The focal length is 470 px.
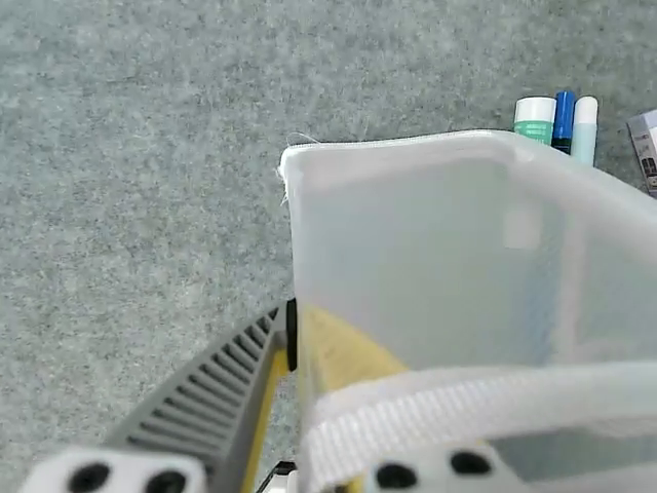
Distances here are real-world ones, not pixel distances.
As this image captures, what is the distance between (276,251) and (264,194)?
33 millimetres

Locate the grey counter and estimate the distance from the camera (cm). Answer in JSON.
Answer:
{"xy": [133, 154], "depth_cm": 25.7}

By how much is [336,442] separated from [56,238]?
247 millimetres

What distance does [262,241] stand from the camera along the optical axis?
0.264 meters

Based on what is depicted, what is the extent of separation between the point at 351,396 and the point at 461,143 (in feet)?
0.510

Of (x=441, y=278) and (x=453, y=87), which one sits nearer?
(x=441, y=278)

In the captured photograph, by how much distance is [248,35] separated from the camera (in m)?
0.249

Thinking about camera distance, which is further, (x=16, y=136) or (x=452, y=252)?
(x=16, y=136)

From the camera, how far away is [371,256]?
19.2 centimetres

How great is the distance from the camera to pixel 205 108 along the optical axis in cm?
25.4

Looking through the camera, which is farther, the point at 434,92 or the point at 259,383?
the point at 434,92

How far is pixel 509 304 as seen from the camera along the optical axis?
19.3cm

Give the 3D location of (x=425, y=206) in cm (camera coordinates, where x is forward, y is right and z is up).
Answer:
(19.7, 4.6, 1.4)

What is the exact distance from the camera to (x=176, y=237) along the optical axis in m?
0.263

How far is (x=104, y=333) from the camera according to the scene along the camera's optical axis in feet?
0.884

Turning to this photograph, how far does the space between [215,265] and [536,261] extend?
0.165 m

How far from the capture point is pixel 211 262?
265 mm

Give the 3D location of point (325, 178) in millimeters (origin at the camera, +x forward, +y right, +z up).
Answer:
(199, 4, 26)
